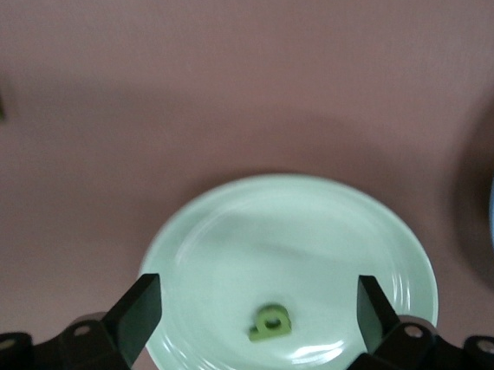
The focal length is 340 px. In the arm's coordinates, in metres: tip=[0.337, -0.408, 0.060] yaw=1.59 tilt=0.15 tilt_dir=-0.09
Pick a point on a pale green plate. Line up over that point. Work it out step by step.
Pale green plate: pixel (289, 241)
Spot straight below the gripper: (266, 236)
Gap right in the image ≈ 0.016 m
Gap up in the image ≈ -0.004 m
Image right, in the arm's axes = (cos(yaw), sin(yaw)) = (cos(1.59), sin(1.59)) = (-0.019, 1.000)
Image up, in the arm's axes = (-sin(yaw), cos(yaw)) = (-1.000, -0.019)
Move = gap right * image right + gap up * image up = 0.016 * (-0.019, 1.000) + (-0.004) * (-1.000, -0.019) = (0.004, 0.016) m
Goal = tip + move = (0.337, -0.408) + (0.004, 0.016) = (0.341, -0.392) m
Distance to move = sqrt(0.004^2 + 0.016^2) = 0.016 m
Lined up to begin with (within 0.02 m)? 0.016 < 0.02, so yes
